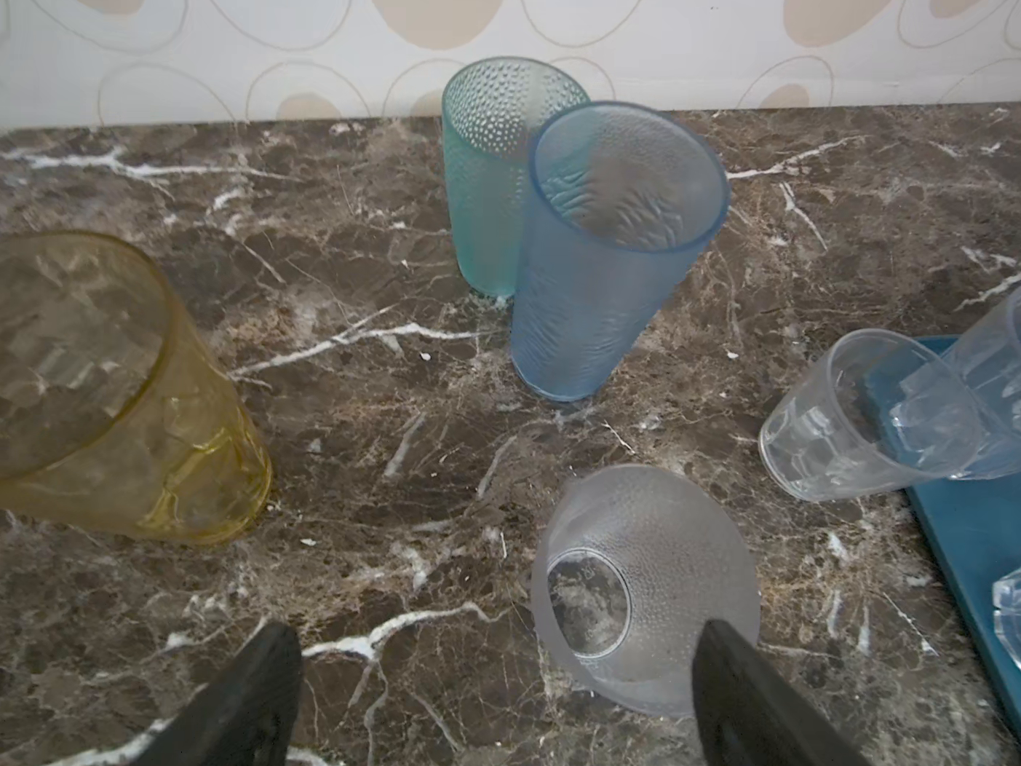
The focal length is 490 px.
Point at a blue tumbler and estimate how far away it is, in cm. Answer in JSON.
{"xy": [627, 202], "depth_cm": 23.1}
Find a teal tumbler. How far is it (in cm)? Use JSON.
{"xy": [506, 93], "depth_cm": 27.2}
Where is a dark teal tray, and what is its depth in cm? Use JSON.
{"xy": [1001, 524], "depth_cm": 29.0}
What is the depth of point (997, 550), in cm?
28.3
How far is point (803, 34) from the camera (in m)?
0.431
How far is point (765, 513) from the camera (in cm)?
28.7
